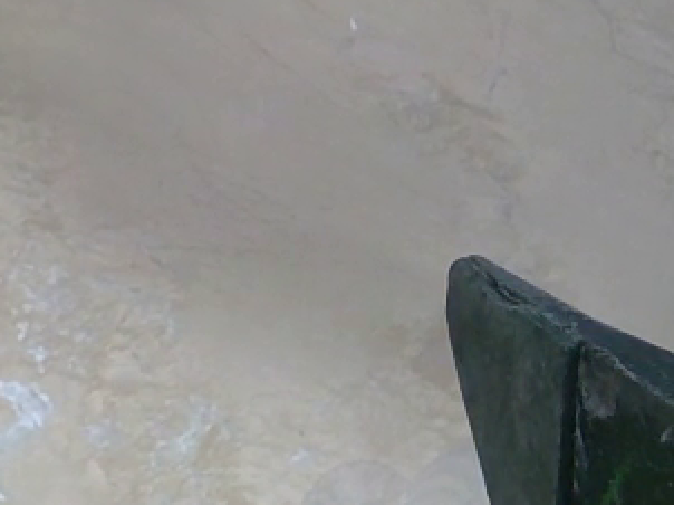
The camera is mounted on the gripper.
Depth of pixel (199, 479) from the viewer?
About 41.7 cm
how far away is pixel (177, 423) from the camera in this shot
About 42.2 cm
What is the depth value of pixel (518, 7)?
About 54.7 cm
